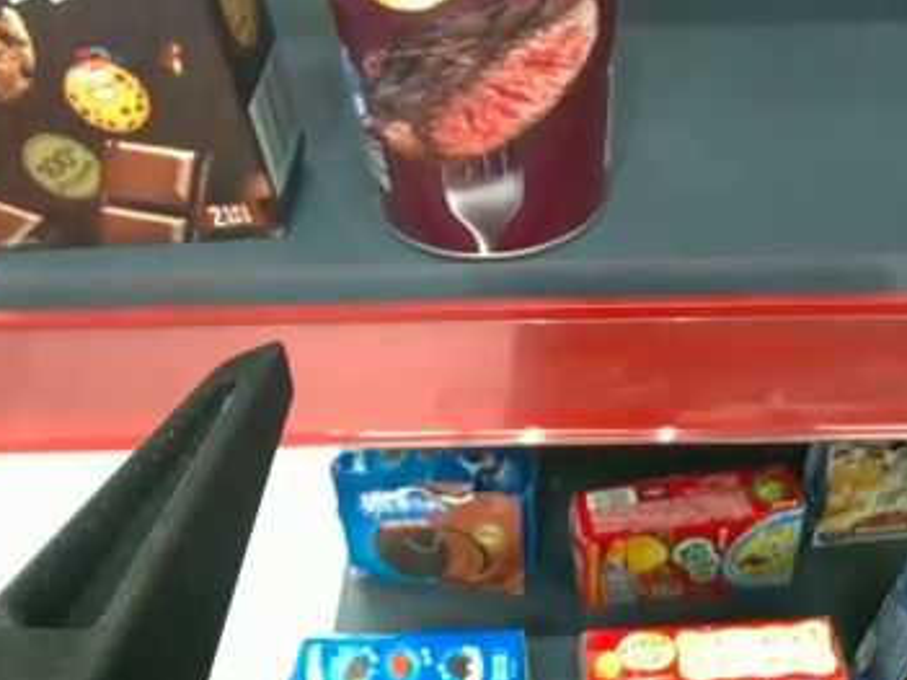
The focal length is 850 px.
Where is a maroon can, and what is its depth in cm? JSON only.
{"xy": [474, 29], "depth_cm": 18.2}
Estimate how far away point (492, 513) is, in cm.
56.5
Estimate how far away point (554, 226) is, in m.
0.221
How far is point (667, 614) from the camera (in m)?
0.596
